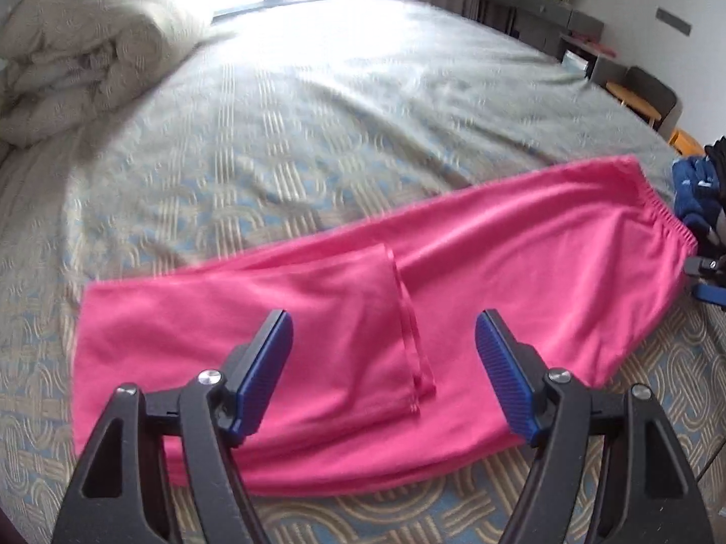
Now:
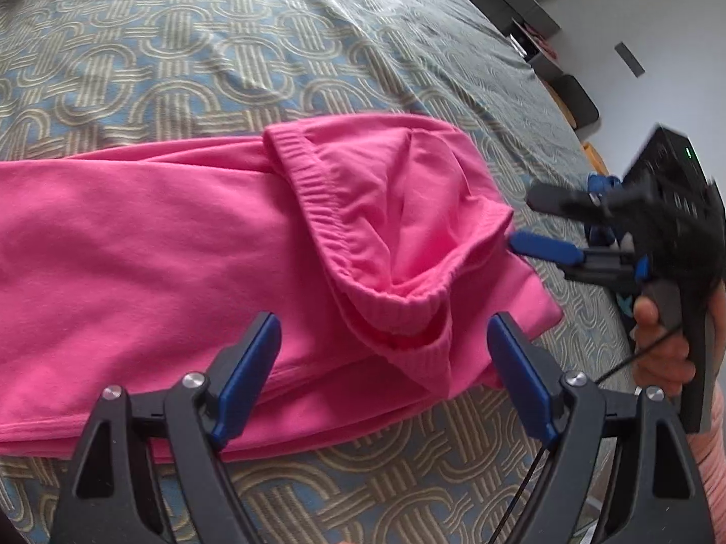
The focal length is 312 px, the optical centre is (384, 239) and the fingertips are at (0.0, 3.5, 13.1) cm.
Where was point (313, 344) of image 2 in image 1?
[338, 401]
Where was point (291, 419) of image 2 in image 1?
[315, 466]
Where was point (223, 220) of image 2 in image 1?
[258, 313]
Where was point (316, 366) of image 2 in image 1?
[340, 421]
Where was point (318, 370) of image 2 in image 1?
[342, 425]
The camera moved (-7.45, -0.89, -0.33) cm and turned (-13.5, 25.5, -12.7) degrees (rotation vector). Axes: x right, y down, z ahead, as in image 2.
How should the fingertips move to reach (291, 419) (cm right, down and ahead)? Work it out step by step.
Same point in image 1: (315, 466)
Lens distortion: too large to triangulate
Estimated depth ~ 11.7 cm
Right of the camera ~ -4.1 cm
Down from the camera ~ 8.0 cm
Offset = (right, down, depth) - fingertips = (-4.1, 8.0, 11.7) - (0.0, 3.5, 13.1) = (-4.1, 4.5, -1.4) cm
Between the fingers? no
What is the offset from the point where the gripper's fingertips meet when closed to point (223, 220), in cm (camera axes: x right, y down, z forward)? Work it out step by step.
Same point in image 1: (258, 313)
Lens distortion: large, but it has little effect on this depth
Without the rotation = (258, 313) rotated by (13.5, -25.5, 12.7) degrees = (39, 192)
Disparity in x = 39 - 223 = -184 px
Pixels from centre = 39 - 384 = -345 px
Depth = (focal length * move right - pixels from centre * move ahead) / disparity = (312 * (-7.45) - (-345) * (-0.33)) / (-184) = (-2324.4 - 113.85) / (-184) = -2438.25 / (-184) = 13.3 cm
Right of the camera ~ -7.6 cm
Down from the camera ~ -0.9 cm
Offset = (right, down, depth) - fingertips = (-7.6, -0.9, 13.3) - (0.0, 3.5, 13.1) = (-7.6, -4.4, 0.2) cm
Between the fingers? no
